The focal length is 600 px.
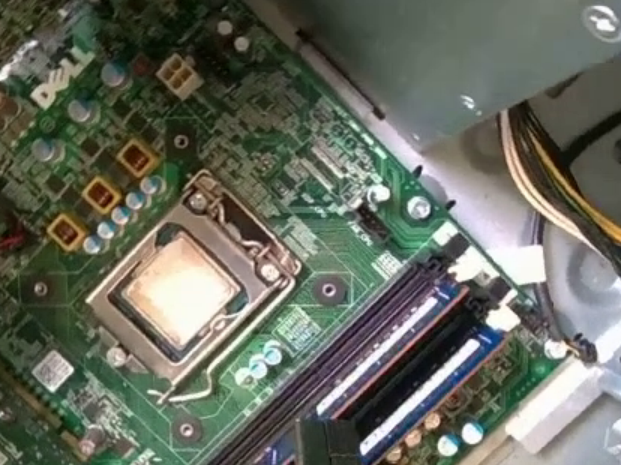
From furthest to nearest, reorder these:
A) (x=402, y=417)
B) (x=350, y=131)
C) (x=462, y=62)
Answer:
1. (x=350, y=131)
2. (x=402, y=417)
3. (x=462, y=62)

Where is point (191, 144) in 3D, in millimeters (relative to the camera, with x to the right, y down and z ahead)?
(-43, -31, 213)

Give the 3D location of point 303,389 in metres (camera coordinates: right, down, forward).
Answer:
(-0.003, 0.057, 0.212)

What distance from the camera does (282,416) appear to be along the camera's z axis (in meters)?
0.21

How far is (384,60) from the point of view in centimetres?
17.5

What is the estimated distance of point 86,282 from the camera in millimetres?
212

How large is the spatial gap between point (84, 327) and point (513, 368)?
6.30 inches

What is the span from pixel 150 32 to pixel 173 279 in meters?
0.09

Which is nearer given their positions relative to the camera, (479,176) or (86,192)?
(86,192)

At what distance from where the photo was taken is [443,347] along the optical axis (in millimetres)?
199

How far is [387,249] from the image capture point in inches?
8.52

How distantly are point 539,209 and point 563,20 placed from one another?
5.28 inches

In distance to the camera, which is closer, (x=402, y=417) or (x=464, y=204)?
(x=402, y=417)

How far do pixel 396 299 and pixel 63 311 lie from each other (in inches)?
4.80

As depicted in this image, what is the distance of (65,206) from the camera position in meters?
0.21

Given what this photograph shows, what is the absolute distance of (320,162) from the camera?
215 mm

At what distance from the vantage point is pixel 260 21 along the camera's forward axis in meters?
0.21

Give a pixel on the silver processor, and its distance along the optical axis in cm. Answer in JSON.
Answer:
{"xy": [176, 287], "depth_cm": 20.9}
